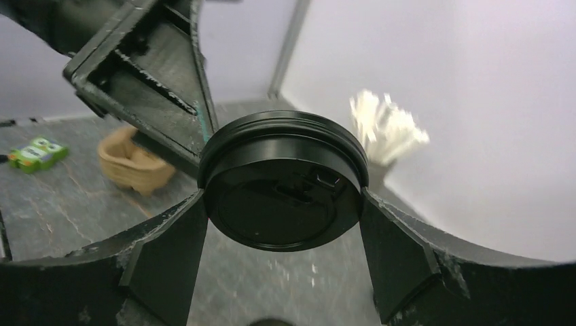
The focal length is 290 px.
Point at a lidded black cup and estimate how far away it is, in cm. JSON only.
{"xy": [282, 170], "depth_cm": 12.4}
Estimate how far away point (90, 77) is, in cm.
13.8
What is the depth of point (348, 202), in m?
0.138
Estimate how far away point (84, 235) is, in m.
0.411
